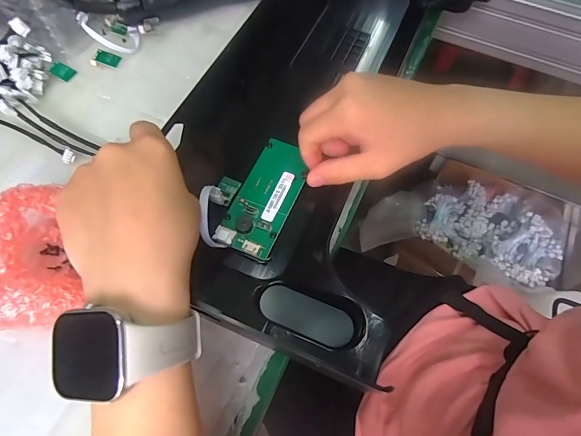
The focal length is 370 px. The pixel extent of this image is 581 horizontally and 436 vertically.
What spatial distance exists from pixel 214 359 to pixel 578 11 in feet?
1.880

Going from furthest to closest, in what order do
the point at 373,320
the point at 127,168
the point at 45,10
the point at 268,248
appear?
the point at 45,10 → the point at 268,248 → the point at 373,320 → the point at 127,168

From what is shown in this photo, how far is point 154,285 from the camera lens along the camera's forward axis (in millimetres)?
181

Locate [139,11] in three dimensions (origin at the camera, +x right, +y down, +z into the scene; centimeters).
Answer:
(-15.8, -21.6, 39.2)

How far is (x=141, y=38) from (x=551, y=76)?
53.7cm

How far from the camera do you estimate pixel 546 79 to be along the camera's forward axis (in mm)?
523

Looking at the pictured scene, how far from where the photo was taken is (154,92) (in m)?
0.380

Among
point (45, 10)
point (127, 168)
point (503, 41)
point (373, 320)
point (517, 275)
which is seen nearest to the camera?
point (127, 168)

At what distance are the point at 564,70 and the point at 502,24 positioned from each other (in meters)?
0.106

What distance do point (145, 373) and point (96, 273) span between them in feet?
0.183

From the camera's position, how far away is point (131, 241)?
7.43 inches

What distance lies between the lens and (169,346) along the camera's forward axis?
0.170 m

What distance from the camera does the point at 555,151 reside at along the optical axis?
29.3 cm

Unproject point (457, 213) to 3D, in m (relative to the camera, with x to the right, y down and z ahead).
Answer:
(0.416, -0.012, 0.929)

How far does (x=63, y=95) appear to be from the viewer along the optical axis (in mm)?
373

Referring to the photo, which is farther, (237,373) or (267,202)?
(267,202)

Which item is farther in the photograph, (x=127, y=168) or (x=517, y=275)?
(x=517, y=275)

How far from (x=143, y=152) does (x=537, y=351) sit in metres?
0.316

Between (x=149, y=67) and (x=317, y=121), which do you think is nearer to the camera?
(x=317, y=121)

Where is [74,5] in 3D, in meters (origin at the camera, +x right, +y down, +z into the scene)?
(-0.213, -0.209, 0.368)

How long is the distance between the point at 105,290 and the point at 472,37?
0.570 meters

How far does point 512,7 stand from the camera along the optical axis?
0.480 m

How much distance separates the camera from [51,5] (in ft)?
1.221
